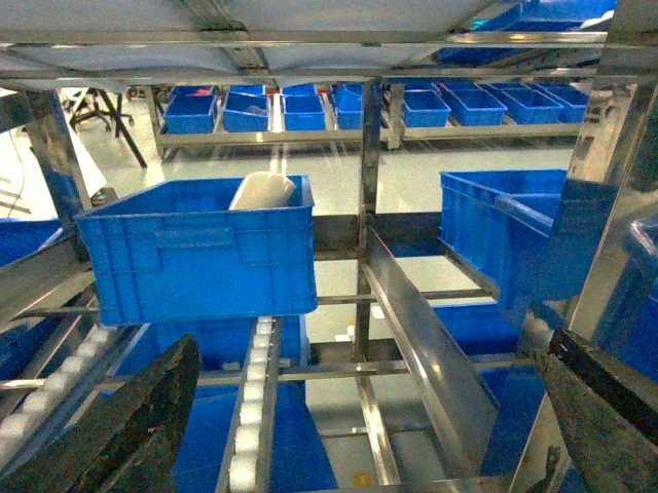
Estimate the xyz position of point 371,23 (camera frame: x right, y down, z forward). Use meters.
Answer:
(0.027, -0.190, 0.333)

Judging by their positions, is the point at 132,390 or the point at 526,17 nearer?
the point at 132,390

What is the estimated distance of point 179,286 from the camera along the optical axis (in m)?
0.57

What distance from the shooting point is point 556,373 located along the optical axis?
0.10 metres

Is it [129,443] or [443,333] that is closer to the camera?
[129,443]

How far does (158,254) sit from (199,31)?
30.8 centimetres

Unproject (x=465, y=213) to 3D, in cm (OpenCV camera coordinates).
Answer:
(25.6, -9.1, 84.3)

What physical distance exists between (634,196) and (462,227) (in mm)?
677

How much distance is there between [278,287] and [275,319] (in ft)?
0.31

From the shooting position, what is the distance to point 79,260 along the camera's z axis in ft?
2.90

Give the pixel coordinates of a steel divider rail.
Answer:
(423, 339)

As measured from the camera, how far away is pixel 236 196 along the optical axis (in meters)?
0.79

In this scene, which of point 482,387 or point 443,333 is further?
point 443,333

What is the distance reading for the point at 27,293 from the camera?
726 mm

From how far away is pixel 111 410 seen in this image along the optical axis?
73 millimetres

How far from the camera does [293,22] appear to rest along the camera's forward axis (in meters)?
0.33

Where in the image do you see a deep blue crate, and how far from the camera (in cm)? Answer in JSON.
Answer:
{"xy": [194, 252], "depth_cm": 56.3}

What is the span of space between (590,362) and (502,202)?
1.673ft

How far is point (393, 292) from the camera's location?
70.6 cm
